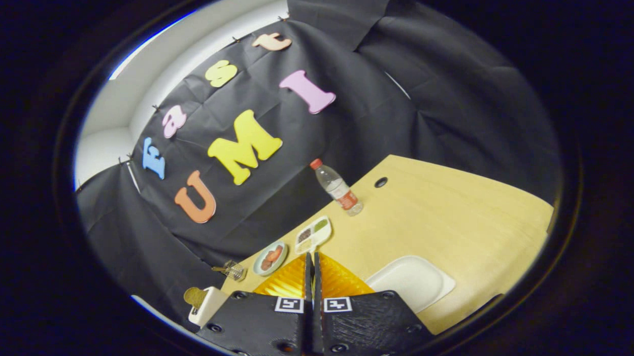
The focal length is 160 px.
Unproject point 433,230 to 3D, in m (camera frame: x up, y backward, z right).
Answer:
(-0.121, -0.252, 0.236)

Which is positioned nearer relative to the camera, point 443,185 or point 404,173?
point 443,185

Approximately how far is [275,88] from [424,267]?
998 millimetres

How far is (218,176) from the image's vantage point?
801 millimetres

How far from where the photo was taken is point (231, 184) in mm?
814

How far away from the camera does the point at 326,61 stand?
0.697 meters

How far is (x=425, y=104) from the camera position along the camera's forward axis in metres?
0.631

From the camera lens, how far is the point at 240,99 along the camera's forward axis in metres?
0.736

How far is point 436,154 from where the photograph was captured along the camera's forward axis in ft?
2.682

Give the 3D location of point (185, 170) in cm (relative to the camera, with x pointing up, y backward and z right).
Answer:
(6.1, -76.7, -81.7)

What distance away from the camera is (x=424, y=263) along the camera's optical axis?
18.8cm

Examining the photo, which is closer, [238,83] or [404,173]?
[404,173]

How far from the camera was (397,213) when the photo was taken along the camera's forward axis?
0.380m

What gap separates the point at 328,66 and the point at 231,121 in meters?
0.650

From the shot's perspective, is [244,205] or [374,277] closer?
[374,277]

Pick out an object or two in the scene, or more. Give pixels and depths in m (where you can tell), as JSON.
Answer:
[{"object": "small round plate", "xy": [270, 257], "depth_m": 0.584}, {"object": "white toaster", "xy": [209, 305]}, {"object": "white tray", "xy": [413, 282], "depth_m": 0.171}, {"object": "plastic bottle", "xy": [337, 189], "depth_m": 0.476}, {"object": "ribbed golden plate", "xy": [340, 282]}, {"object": "wooden table", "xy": [446, 218], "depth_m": 0.246}]

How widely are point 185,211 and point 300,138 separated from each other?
2.975 feet

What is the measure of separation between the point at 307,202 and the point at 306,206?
0.101 feet
